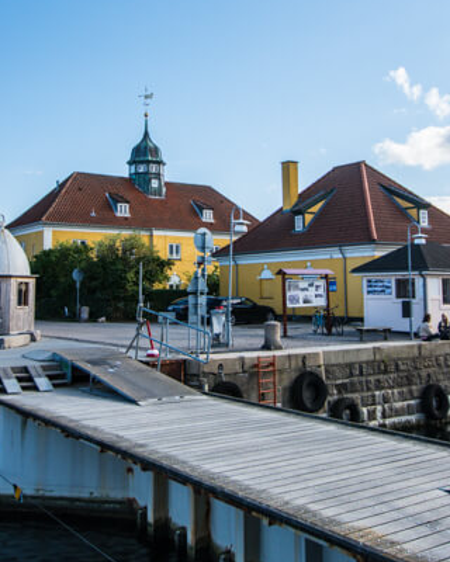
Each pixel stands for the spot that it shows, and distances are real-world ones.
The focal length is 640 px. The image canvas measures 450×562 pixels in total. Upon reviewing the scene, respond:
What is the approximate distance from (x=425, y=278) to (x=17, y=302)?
555 inches

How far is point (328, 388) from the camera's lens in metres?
17.0

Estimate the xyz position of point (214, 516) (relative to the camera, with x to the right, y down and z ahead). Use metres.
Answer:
(-0.14, 3.08, 8.27)

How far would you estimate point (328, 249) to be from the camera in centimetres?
3318

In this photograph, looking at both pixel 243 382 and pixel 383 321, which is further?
pixel 383 321

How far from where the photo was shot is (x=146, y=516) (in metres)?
9.42

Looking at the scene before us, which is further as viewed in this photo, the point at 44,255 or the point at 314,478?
the point at 44,255

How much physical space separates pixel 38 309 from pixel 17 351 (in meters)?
24.6

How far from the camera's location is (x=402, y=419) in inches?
735

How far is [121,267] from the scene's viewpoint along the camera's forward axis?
121 feet

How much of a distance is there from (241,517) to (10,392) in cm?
582

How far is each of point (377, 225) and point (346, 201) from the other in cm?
334

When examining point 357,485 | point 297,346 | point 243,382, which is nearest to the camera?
point 357,485

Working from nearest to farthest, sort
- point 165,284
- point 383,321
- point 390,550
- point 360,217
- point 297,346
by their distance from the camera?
point 390,550 < point 297,346 < point 383,321 < point 360,217 < point 165,284

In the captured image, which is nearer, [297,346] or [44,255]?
[297,346]

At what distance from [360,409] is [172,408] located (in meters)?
8.44

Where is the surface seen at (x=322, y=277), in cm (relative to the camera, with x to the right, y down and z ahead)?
(360, -12, 2388)

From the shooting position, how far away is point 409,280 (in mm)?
22597

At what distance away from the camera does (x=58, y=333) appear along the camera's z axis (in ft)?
81.4

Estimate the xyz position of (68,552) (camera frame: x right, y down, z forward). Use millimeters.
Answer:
(-2267, 3931, 9095)

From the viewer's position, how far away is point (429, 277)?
23.5 metres

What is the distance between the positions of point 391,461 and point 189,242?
46094 millimetres

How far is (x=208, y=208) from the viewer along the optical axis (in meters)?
55.7
